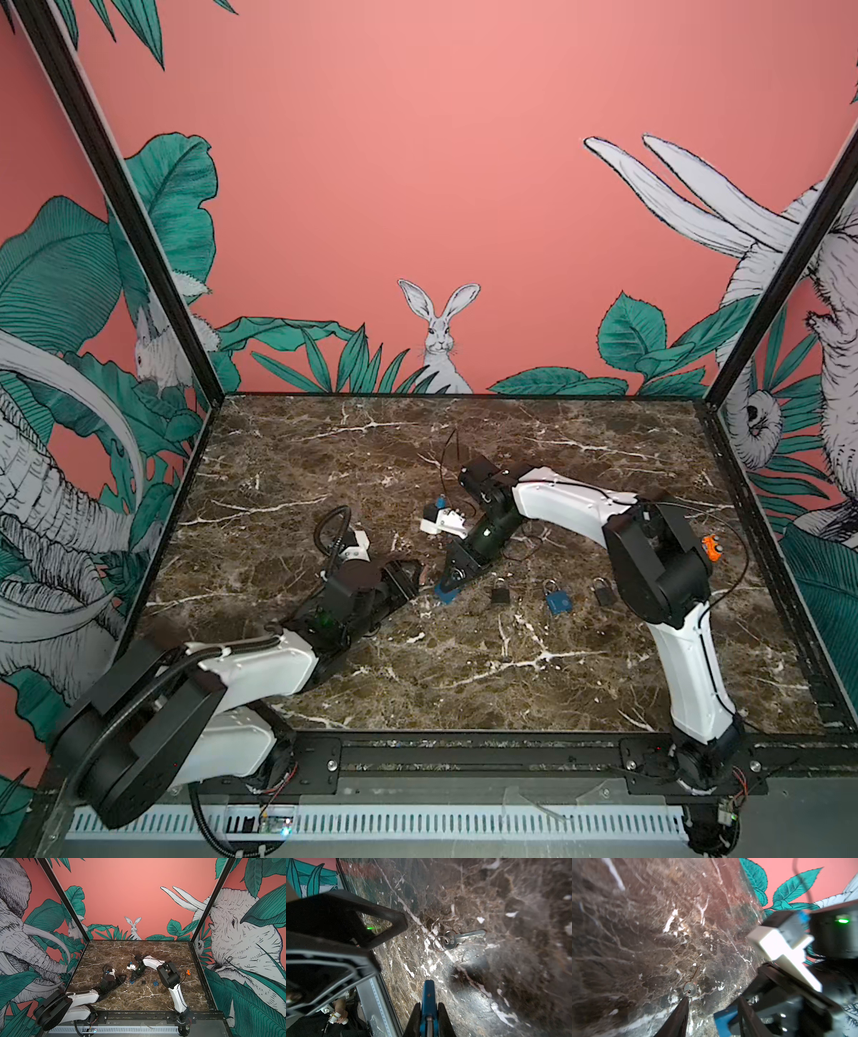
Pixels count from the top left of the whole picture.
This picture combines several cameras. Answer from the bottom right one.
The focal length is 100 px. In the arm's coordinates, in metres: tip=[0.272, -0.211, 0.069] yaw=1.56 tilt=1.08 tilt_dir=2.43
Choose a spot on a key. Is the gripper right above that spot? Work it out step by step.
Key: at (691, 988)
Spot straight below the gripper: (677, 995)
Error right in the picture ≈ 0.022 m
Error up in the picture ≈ 0.006 m
Picture right, in the arm's axes = (cos(yaw), sin(yaw)) = (cos(1.56), sin(1.56)) = (0.011, 1.000)
Picture up, in the arm's axes = (-sin(yaw), cos(yaw)) = (-1.000, 0.011)
Move = error right * picture right + error up * picture up = 0.022 * (0.011, 1.000) + 0.006 * (-1.000, 0.011) = (-0.006, 0.022) m
New position = tip + move = (0.272, -0.211) + (-0.006, 0.022) = (0.266, -0.189) m
Distance to move = sqrt((-0.006)^2 + 0.022^2) = 0.023 m
Lined up (within 0.02 m)? 0.023 >= 0.02, so no
